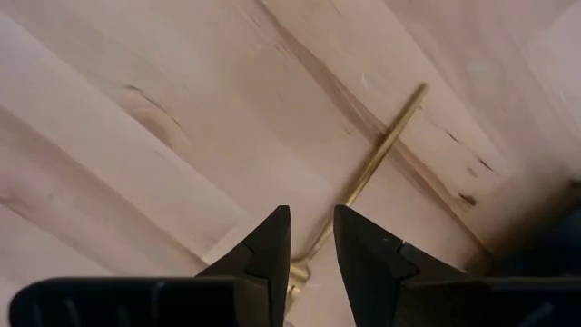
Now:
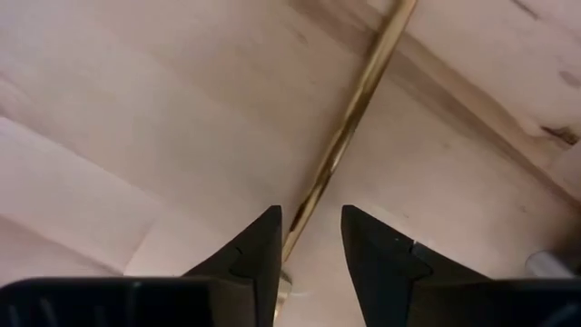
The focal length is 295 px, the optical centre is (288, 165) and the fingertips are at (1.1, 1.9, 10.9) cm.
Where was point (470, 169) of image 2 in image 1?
[423, 213]
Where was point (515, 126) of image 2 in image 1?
[446, 192]
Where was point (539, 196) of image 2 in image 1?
[458, 233]
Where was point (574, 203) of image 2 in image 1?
[474, 239]
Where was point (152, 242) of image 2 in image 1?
[228, 239]
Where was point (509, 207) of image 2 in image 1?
[442, 238]
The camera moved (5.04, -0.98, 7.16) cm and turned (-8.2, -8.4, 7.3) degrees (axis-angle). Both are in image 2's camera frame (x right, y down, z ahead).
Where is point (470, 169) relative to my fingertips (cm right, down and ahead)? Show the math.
In image 1: (423, 213)
Lens distortion: small
Corrected for the turn = (423, 213) rotated by (8.2, 8.4, -7.3) degrees = (481, 151)
Disparity in y = 151 - 169 = -18 px
Pixels from centre = 151 - 165 = -14 px
Depth = (focal length * move down - pixels from centre * move ahead) / disparity = (295 * (-0.98) - (-14) * 7.16) / (-18) = (-289.1 - (-100.24)) / (-18) = -188.86 / (-18) = 10.5 cm
Right of the camera = (x - centre x) * depth / focal length = (470 - 288) * 10.5 / 295 = 6.5 cm
Down from the camera = (y - centre y) * depth / focal length = (169 - 165) * 10.5 / 295 = 0.1 cm
From the fingertips = (right, down, depth) - fingertips = (6.5, 0.1, 10.5) - (1.1, 1.9, 10.9) = (5.4, -1.8, -0.4) cm
Would closing now pinch that exact spot? no
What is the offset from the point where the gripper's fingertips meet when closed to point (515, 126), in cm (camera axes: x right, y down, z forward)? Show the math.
In image 1: (446, 192)
Lens distortion: small
Corrected for the turn = (446, 192) rotated by (8.2, 8.4, -7.3) degrees = (507, 125)
Disparity in x = 507 - 515 = -8 px, too small to triangulate
Depth by eye ~ 9.8 cm
Right of the camera = (x - centre x) * depth / focal length = (515 - 288) * 9.8 / 295 = 7.5 cm
Down from the camera = (y - centre y) * depth / focal length = (126 - 165) * 9.8 / 295 = -1.3 cm
From the fingertips = (right, down, depth) - fingertips = (7.5, -1.3, 9.8) - (1.1, 1.9, 10.9) = (6.4, -3.2, -1.1) cm
Would closing now pinch that exact spot? no
